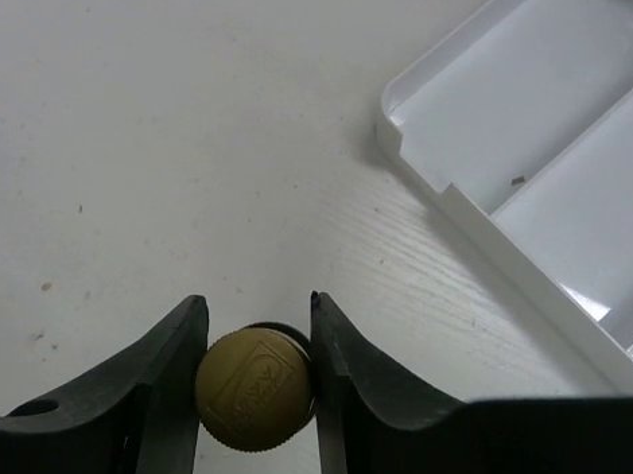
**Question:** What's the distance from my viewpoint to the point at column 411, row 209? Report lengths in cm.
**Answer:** The camera is 28.7 centimeters from the point at column 411, row 209.

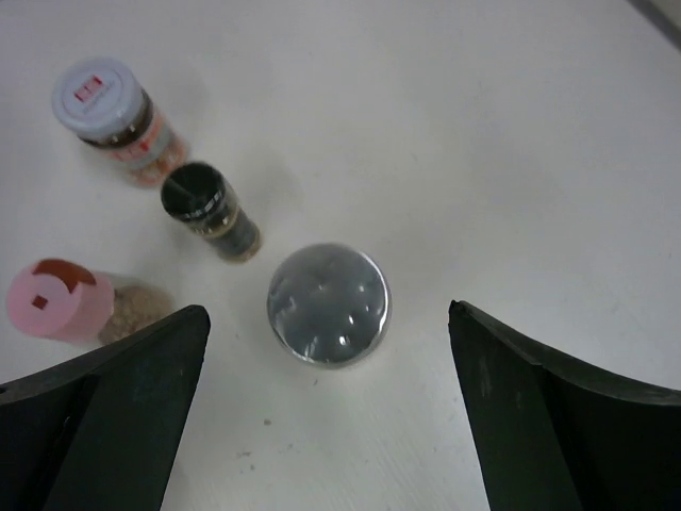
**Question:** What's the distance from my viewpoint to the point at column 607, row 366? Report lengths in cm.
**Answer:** The camera is 32.3 centimeters from the point at column 607, row 366.

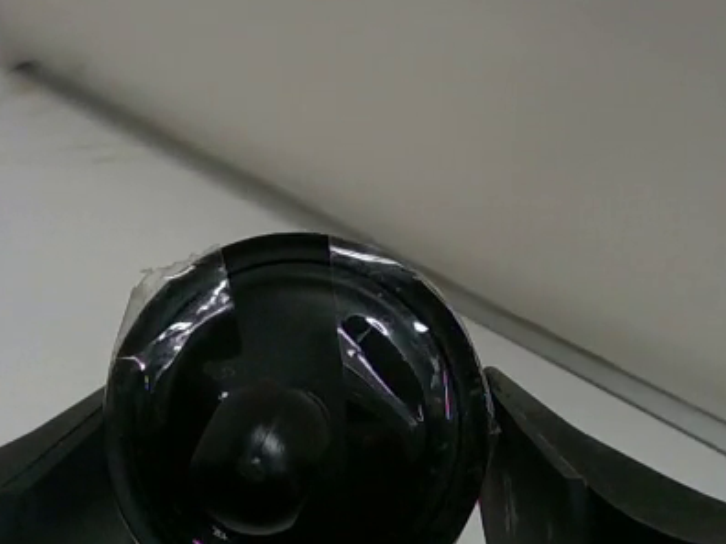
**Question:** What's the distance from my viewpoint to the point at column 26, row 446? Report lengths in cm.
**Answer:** The camera is 10.0 centimeters from the point at column 26, row 446.

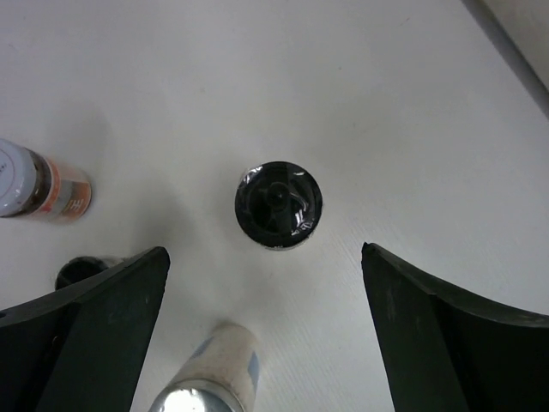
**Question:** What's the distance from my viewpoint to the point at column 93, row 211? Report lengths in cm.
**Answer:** The camera is 34.6 centimeters from the point at column 93, row 211.

